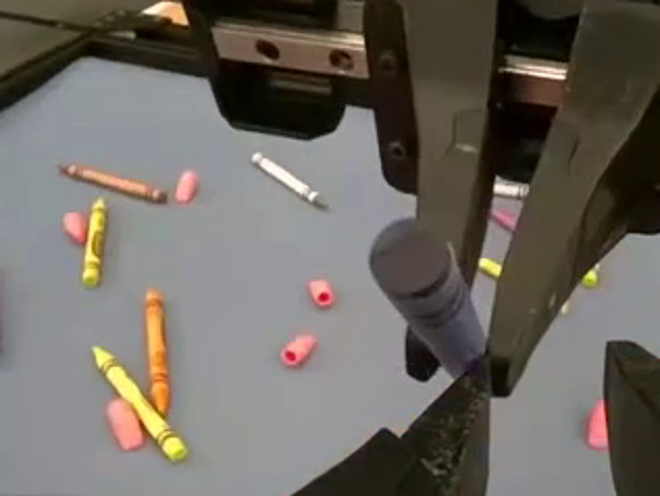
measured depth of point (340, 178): 22 inches
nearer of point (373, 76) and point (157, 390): point (373, 76)
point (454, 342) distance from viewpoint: 4 inches
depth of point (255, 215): 20 inches
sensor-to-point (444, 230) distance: 5 inches
